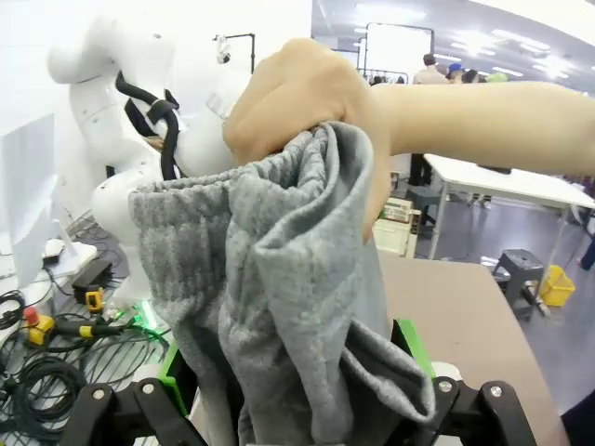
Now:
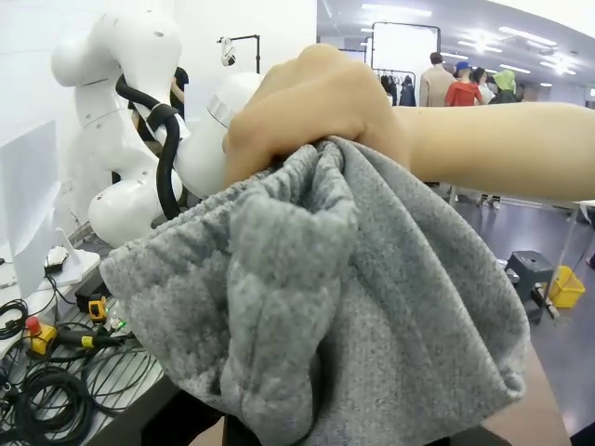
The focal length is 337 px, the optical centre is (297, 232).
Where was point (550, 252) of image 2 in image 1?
[541, 251]
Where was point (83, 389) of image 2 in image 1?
[81, 378]
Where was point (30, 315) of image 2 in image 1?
[27, 305]
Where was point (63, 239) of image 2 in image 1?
[60, 230]
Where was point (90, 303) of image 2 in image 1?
[87, 294]
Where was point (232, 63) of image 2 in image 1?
[227, 61]
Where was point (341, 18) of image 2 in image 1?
[335, 18]
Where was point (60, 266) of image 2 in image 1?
[57, 257]
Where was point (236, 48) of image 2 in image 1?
[231, 46]
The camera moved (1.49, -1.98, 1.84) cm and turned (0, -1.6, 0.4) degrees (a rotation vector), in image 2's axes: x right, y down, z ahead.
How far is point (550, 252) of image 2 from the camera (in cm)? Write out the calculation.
In image 1: (541, 251)
Lens distortion: too large to triangulate
Depth ≈ 259.6 cm
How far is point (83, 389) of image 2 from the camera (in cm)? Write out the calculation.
In image 1: (81, 378)
Lens distortion: too large to triangulate
Depth ≈ 55.0 cm
